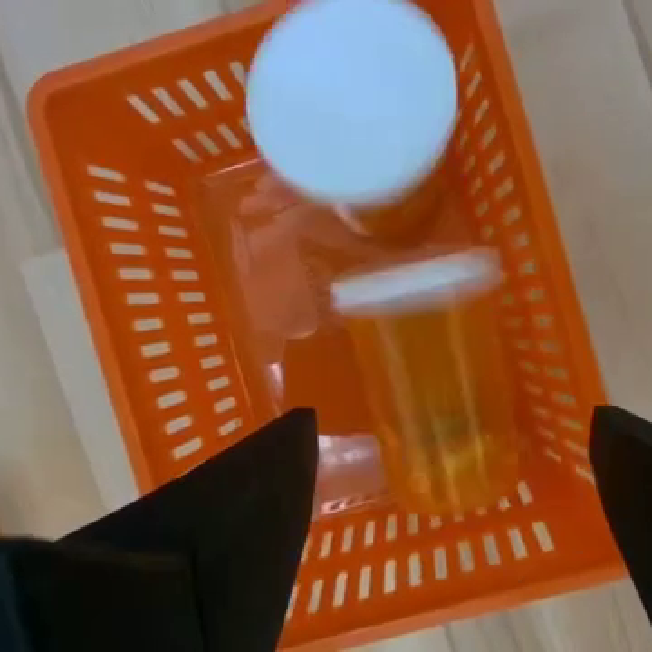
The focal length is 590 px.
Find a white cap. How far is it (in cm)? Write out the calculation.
Pixel: (352, 91)
Edges: (247, 102), (455, 102)
Size in pixels = 455 - 247 = 208 px
Actual size: about 4.4 cm
Distance = focal length * actual size / size in pixels = 590 * 4.4 / 208 = 12.5 cm
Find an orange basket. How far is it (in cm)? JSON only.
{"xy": [138, 111], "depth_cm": 15.4}
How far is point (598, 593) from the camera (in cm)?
19.5
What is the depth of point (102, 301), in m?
0.141
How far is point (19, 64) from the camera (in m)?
0.197
